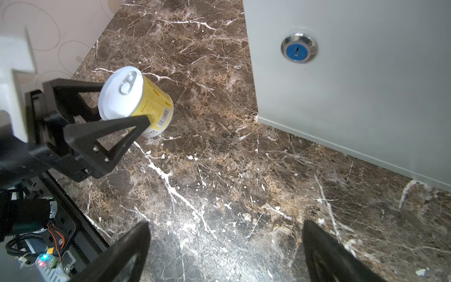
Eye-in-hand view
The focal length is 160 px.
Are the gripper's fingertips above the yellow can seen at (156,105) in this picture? No.
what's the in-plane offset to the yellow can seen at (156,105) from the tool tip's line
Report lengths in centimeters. Left by 9.0 centimetres; up by 3.0 centimetres.
